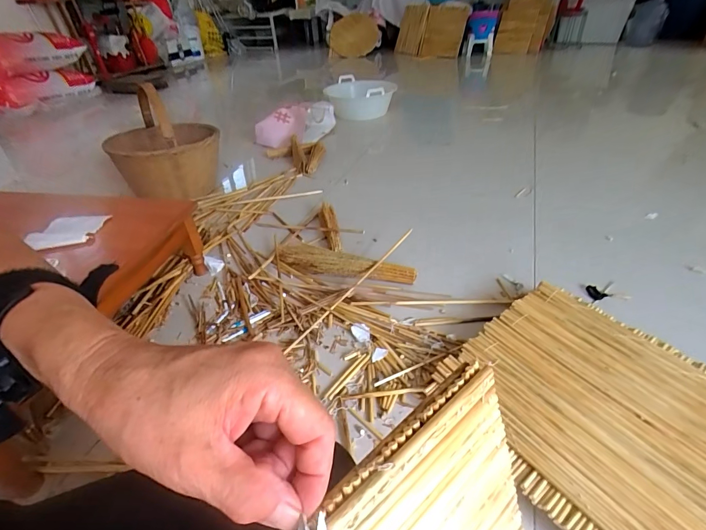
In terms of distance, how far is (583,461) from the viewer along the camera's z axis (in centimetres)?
62.1

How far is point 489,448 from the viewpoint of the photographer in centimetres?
26.5

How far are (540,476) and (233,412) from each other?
0.63 m

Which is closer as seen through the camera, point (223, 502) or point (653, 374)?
point (223, 502)

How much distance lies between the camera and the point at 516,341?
816mm

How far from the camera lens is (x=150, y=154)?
1.23m

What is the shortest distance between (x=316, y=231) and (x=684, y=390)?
0.99 meters

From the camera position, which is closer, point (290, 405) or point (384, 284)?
point (290, 405)

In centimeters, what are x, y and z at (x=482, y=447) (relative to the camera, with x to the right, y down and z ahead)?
(9.0, 12.6, 25.7)

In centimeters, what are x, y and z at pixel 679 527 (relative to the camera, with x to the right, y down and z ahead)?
(47.7, 38.3, 54.0)

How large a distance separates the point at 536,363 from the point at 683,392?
0.26m

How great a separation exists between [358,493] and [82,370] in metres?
0.15

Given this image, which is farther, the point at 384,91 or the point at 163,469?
the point at 384,91

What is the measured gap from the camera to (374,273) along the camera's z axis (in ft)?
3.47

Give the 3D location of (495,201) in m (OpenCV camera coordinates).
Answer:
(0.555, -0.248, 1.443)

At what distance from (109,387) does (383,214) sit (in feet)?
4.77

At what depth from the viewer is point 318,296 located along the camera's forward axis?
3.378 feet

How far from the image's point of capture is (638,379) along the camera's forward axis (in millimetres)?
732

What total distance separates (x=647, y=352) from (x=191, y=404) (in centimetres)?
92.6

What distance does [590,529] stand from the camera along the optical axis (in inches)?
21.59

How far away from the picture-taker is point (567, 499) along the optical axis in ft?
1.91

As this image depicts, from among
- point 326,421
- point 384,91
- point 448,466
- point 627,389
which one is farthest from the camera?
point 384,91

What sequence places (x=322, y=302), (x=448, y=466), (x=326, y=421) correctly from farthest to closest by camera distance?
(x=322, y=302) → (x=448, y=466) → (x=326, y=421)
